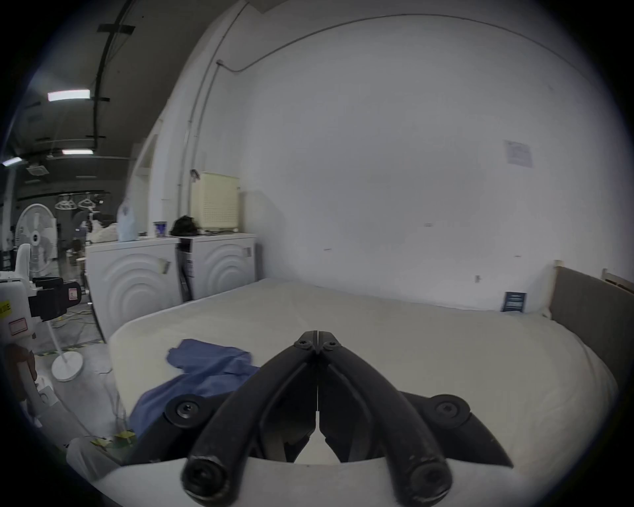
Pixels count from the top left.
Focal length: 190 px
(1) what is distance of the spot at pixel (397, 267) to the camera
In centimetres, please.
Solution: Approximately 106.6 centimetres
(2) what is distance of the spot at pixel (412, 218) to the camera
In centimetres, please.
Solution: Approximately 99.5 centimetres
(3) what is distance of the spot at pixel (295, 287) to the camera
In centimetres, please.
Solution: Approximately 119.6 centimetres
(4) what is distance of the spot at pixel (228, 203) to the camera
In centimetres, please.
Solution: Approximately 144.0 centimetres
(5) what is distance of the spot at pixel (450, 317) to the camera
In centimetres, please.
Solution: Approximately 75.0 centimetres
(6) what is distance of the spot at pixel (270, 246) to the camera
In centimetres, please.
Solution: Approximately 155.0 centimetres
